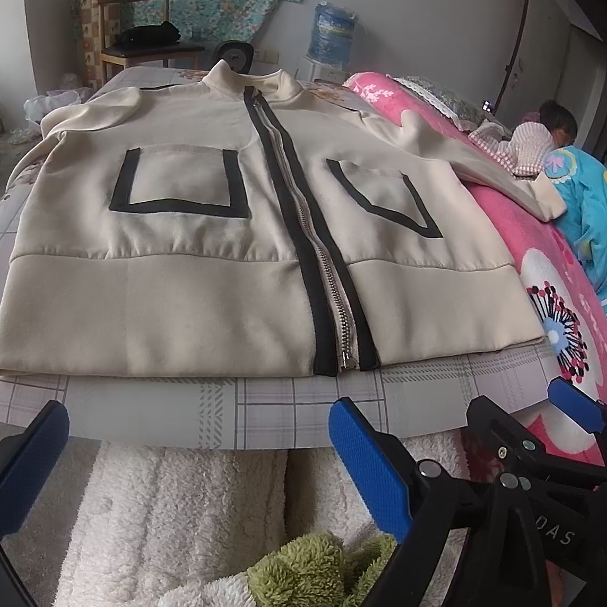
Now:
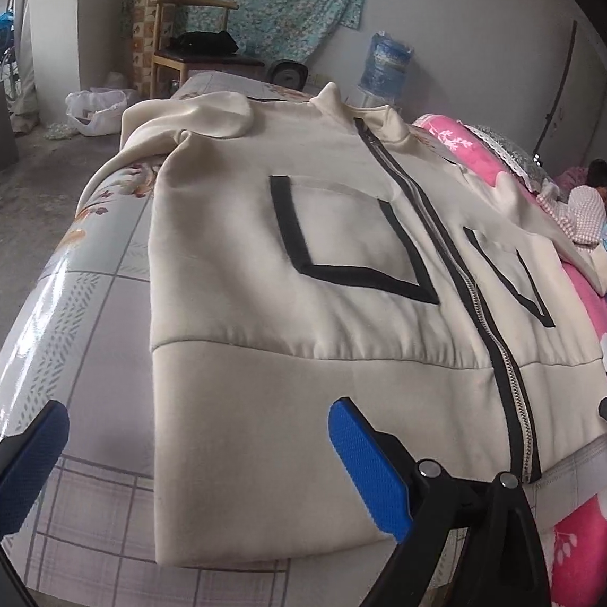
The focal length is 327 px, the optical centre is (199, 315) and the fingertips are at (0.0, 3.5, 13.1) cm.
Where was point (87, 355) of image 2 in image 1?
out of view
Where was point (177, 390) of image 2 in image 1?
[12, 281]
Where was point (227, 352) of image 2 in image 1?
[42, 258]
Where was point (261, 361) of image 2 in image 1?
[62, 262]
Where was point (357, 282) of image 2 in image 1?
[157, 209]
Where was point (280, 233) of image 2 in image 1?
[114, 188]
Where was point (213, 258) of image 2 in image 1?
[61, 212]
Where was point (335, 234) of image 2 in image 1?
[153, 181]
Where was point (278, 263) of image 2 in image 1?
[100, 207]
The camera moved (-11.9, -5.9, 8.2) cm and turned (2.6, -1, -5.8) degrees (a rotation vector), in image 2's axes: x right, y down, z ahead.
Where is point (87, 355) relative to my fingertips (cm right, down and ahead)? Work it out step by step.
Same point in image 1: out of view, so can't triangulate
Depth ≈ 14.9 cm
Right of the camera ≈ -5.3 cm
Down from the camera ≈ 1.9 cm
From the fingertips = (right, down, depth) - fingertips = (-5.3, 1.9, 14.9) - (0.0, 3.5, 13.1) = (-5.3, -1.6, 1.8) cm
Between the fingers? no
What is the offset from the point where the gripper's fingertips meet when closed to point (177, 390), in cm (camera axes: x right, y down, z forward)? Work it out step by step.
Same point in image 1: (12, 281)
Lens distortion: too large to triangulate
Depth ≈ 13.0 cm
Right of the camera = (x - centre x) * depth / focal length = (177 - 199) * 13.0 / 327 = -0.9 cm
Down from the camera = (y - centre y) * depth / focal length = (390 - 315) * 13.0 / 327 = 3.0 cm
From the fingertips = (right, down, depth) - fingertips = (-0.9, 3.0, 13.0) - (0.0, 3.5, 13.1) = (-0.9, -0.5, -0.1) cm
Between the fingers? yes
